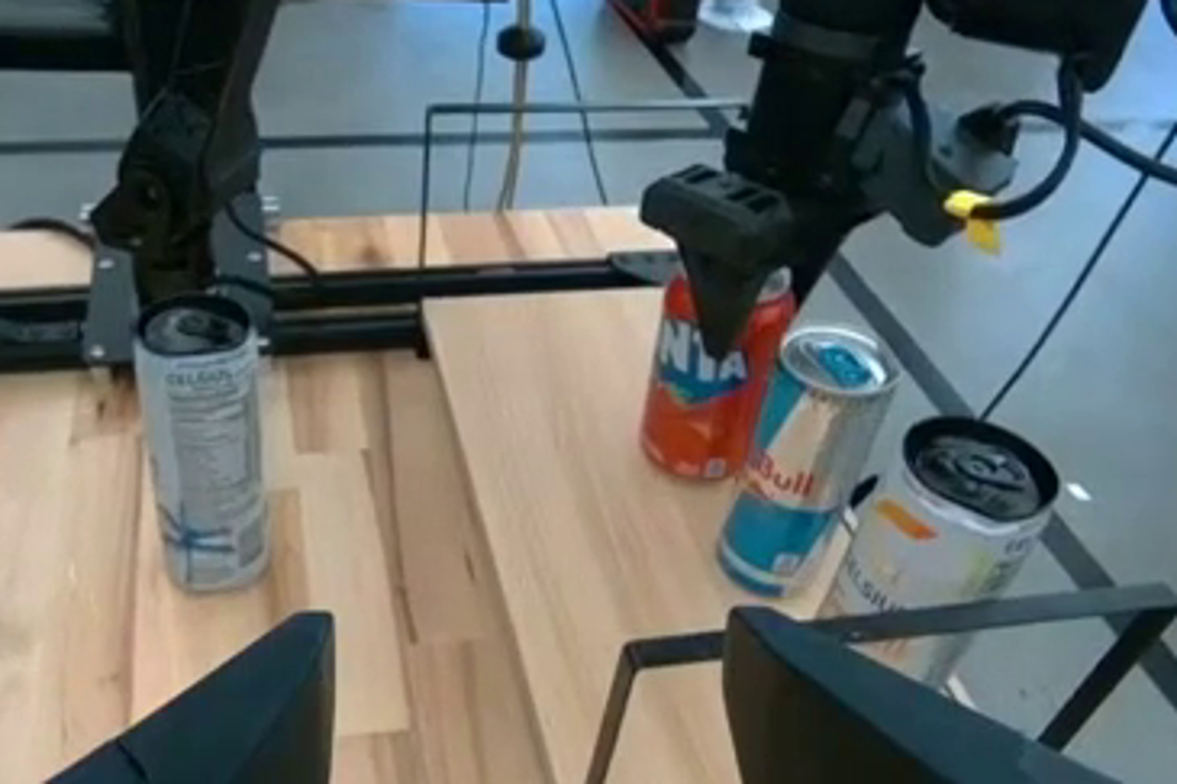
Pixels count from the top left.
Which would be the incorrect pick if the instruction was 'take the one on the right in this view', the silver-grey can at 198,337 or the white-and-blue can at 833,379? -> the silver-grey can
From the camera's view, which of the two is not the rightmost: the silver-grey can at 198,337 or the white-and-blue can at 833,379? -> the silver-grey can
